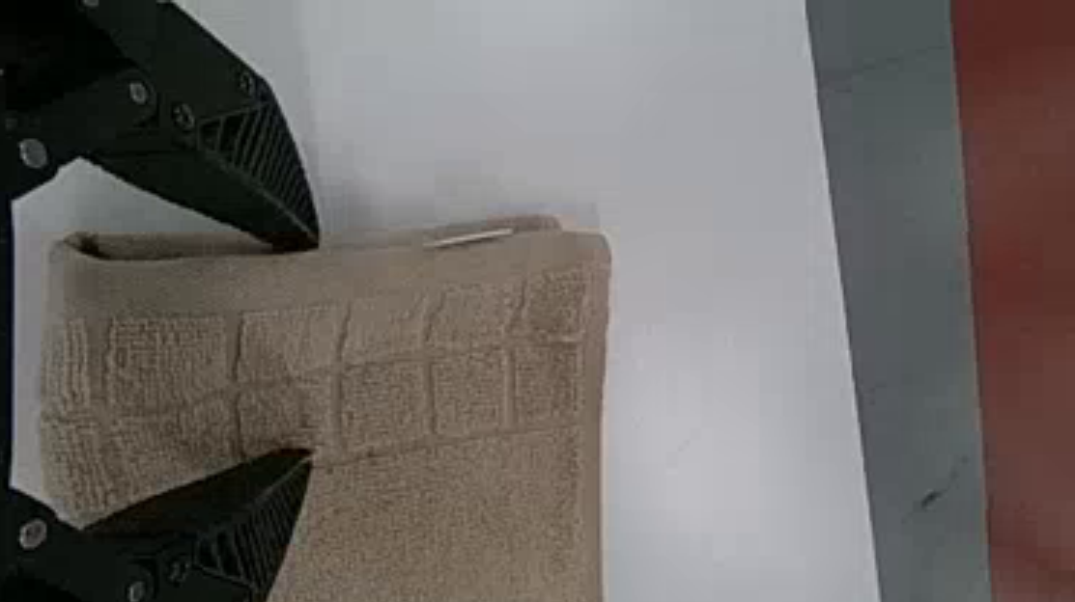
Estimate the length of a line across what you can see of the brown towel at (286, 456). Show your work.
Actual size ≈ 17.0 cm
Endpoints: (45, 458), (598, 454)
Size in the image = √((598 - 45)² + (458 - 454)²) = 553 px
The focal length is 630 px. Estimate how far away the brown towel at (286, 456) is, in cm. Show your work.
Depth = focal length × actual size / size in the image = 630 × 17.0 / 553 = 19.4 cm
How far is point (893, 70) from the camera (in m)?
1.537
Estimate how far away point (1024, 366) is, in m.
2.022
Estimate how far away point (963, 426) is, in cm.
189.1
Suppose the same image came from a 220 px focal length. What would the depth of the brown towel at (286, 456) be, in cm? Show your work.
Depth = focal length × actual size / size in the image = 220 × 17.0 / 553 = 6.8 cm
